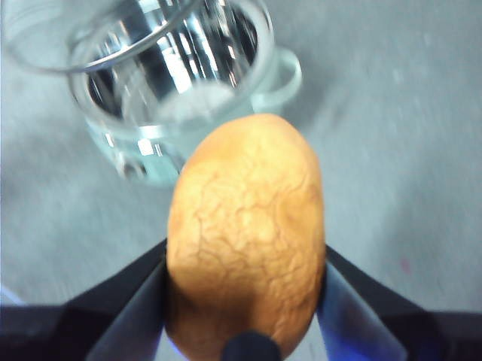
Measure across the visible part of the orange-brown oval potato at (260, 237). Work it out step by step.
True size ~ 4.5 cm
Endpoints: (168, 236), (323, 238)
Size in the image = sqrt((323 - 168)**2 + (238 - 236)**2) = 155 px
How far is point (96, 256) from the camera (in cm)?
42.6
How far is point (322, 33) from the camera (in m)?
0.551
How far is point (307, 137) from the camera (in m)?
0.464
